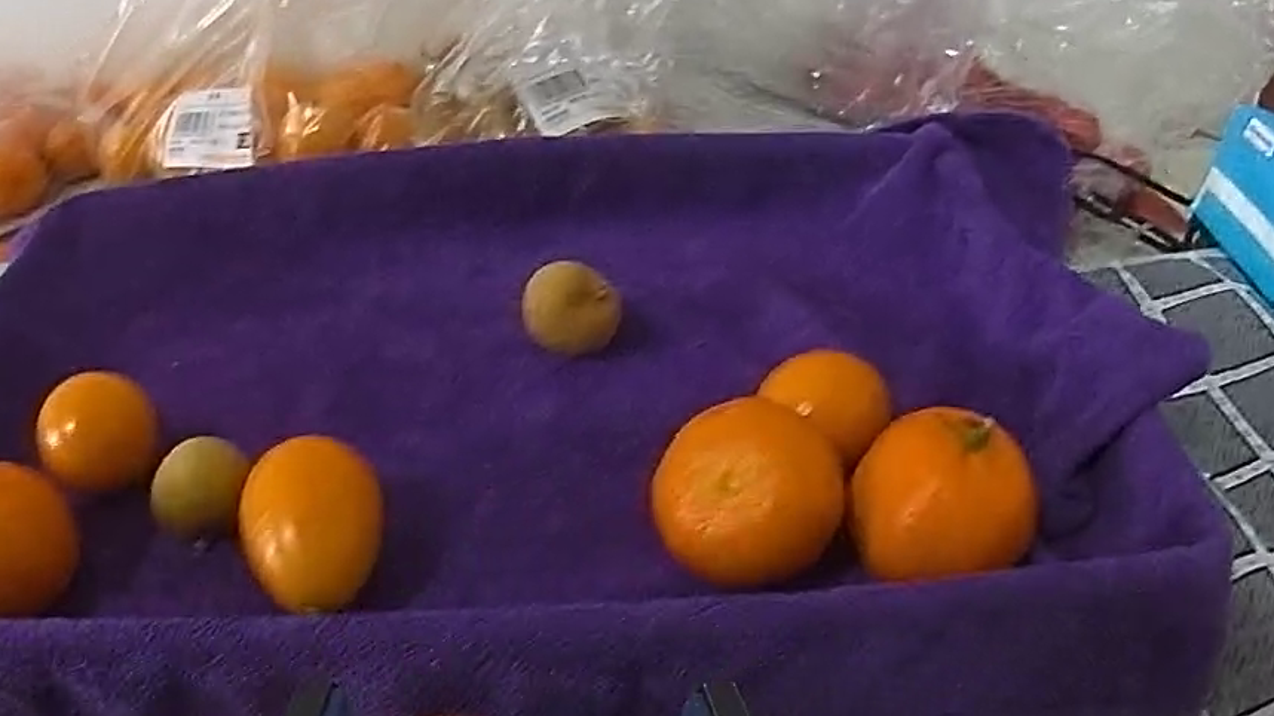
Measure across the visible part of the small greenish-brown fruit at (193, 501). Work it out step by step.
True size ≈ 2.6 cm
Endpoints: (181, 538), (215, 436)
Apparent size = √((215 − 181)² + (538 − 436)²) = 108 px
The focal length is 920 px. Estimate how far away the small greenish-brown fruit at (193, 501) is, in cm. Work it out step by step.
Distance from the camera = focal length × true size ÷ apparent size = 920 × 2.6 ÷ 108 = 22.1 cm
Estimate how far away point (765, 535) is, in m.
0.18
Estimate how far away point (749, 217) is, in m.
0.30
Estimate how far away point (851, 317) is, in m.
0.27
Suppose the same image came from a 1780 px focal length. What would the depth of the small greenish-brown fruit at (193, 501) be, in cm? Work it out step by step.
Distance from the camera = focal length × true size ÷ apparent size = 1780 × 2.6 ÷ 108 = 42.9 cm
